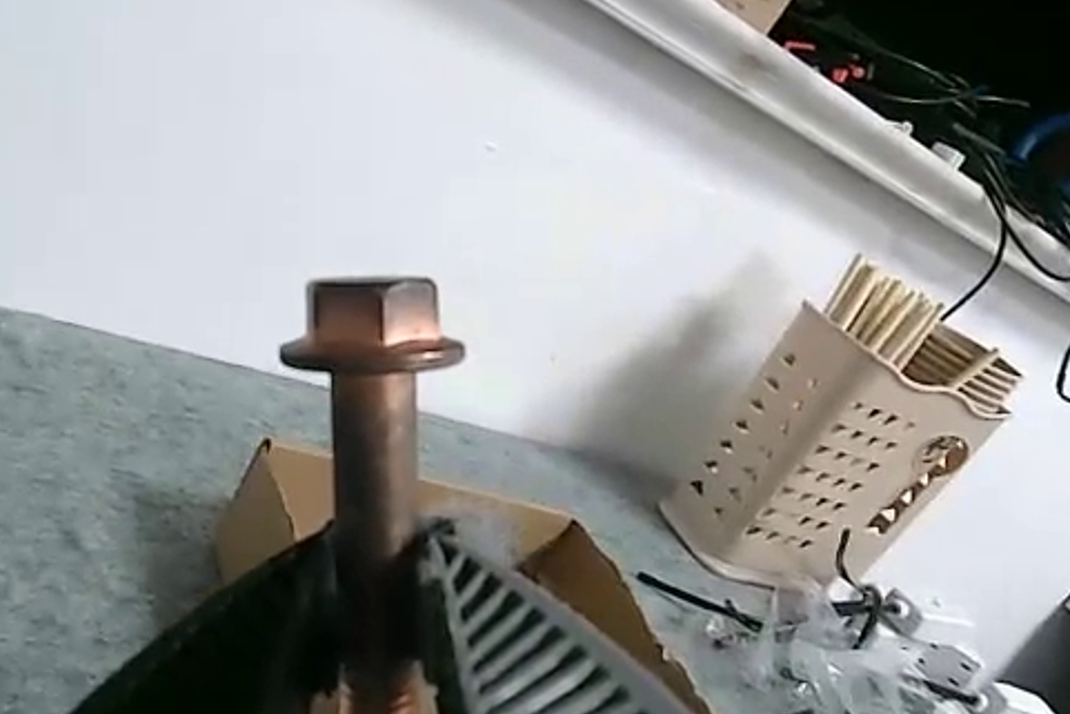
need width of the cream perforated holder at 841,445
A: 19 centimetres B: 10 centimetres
A: 19 centimetres
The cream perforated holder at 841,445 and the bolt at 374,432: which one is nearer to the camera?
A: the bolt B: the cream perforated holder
A: the bolt
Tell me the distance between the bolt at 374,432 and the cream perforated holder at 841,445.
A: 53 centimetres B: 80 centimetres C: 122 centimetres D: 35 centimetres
A: 53 centimetres
